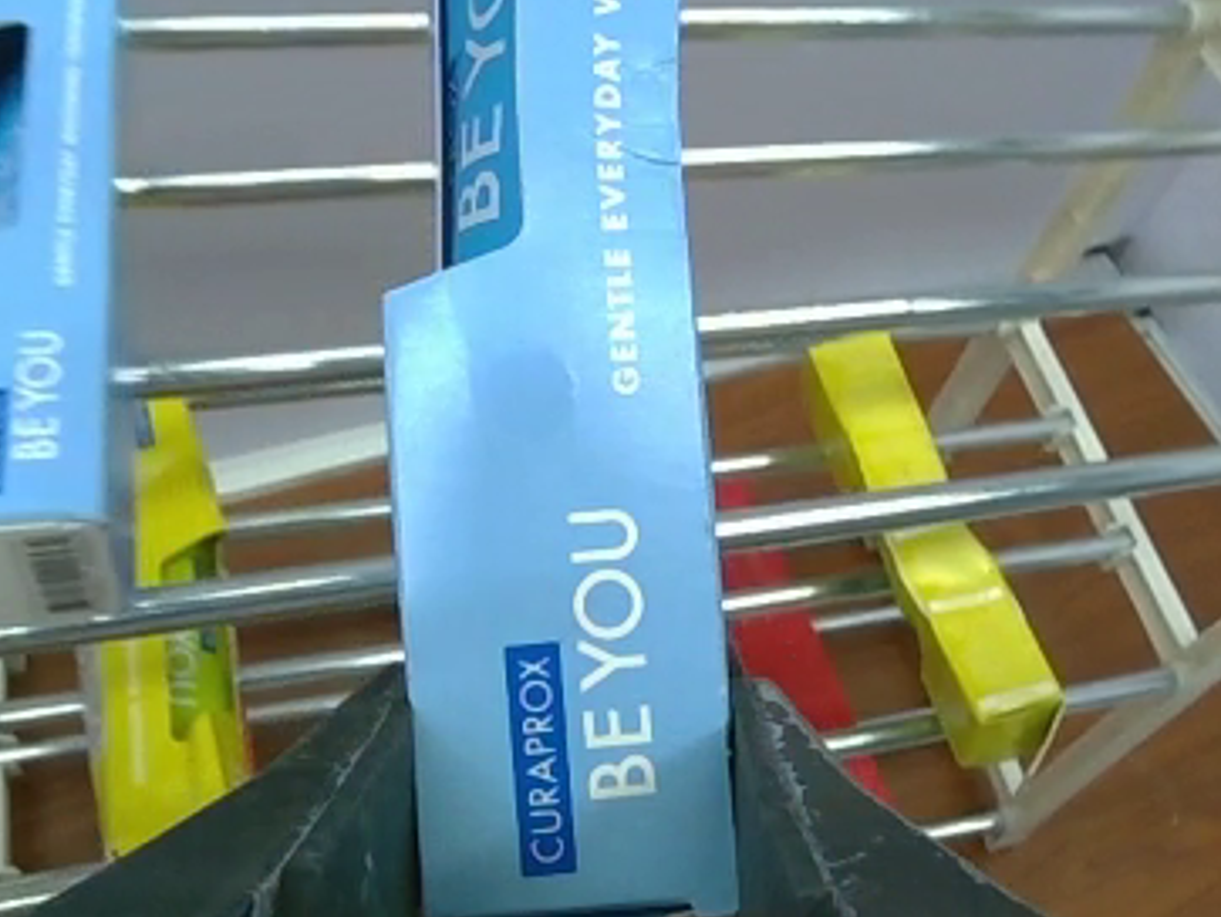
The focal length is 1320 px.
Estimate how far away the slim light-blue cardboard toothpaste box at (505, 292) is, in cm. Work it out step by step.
Physical size ~ 3.1 cm
Edge pixels: (391, 297), (691, 284)
Size in the image = sqrt((691 - 391)**2 + (297 - 284)**2) = 300 px
Depth = focal length * physical size / size in the image = 1320 * 3.1 / 300 = 13.6 cm
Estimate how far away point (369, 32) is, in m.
0.353
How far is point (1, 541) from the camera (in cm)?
22.0
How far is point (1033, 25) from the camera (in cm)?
41.8
